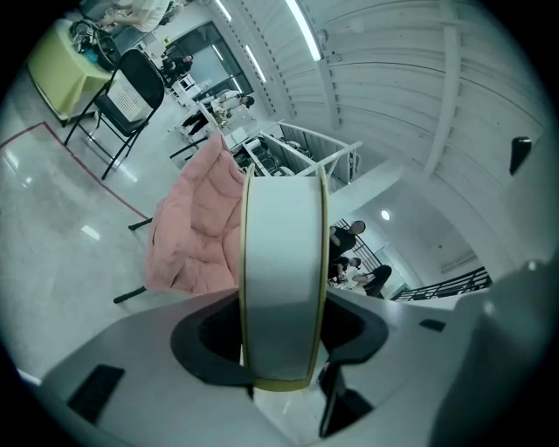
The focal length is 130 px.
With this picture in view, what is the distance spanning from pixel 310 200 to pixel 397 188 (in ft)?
19.93

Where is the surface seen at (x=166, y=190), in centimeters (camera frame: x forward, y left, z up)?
(122.1, 129.4, 37.3)

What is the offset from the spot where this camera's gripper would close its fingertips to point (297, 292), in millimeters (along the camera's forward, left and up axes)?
(-27, -4, 7)

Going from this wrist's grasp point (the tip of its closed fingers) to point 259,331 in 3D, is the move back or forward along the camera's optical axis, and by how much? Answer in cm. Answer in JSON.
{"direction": "back", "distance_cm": 3.0}

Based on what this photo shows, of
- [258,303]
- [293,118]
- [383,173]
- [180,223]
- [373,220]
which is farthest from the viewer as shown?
[373,220]

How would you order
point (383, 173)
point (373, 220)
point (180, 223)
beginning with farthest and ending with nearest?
point (373, 220) > point (383, 173) > point (180, 223)

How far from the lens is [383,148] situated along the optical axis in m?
1.60

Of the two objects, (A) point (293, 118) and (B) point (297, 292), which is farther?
(A) point (293, 118)

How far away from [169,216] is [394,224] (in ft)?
25.05

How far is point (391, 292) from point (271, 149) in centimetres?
794.3

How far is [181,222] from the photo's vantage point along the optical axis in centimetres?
42.9

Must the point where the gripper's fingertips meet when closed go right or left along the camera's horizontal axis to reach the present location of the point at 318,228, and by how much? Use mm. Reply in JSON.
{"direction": "right", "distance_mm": 18}

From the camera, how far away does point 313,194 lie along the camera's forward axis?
9.0cm

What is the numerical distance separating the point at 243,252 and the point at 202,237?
2.775ft

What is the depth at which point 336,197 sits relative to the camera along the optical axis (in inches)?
57.71

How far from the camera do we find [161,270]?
38.2 cm

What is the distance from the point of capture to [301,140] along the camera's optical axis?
202.5 centimetres

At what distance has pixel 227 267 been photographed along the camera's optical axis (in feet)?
2.64

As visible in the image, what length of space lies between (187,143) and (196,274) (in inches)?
130.64

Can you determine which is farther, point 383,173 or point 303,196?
point 383,173

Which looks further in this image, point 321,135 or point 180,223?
point 321,135

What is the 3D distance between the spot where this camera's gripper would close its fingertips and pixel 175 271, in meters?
0.47

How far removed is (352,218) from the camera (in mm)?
6721

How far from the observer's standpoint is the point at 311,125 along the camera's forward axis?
291.3 centimetres

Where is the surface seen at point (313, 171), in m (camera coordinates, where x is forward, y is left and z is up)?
(1.315, -0.357, 0.546)

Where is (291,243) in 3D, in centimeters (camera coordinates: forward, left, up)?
(8.6, -0.8, -1.3)

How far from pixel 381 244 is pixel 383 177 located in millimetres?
6534
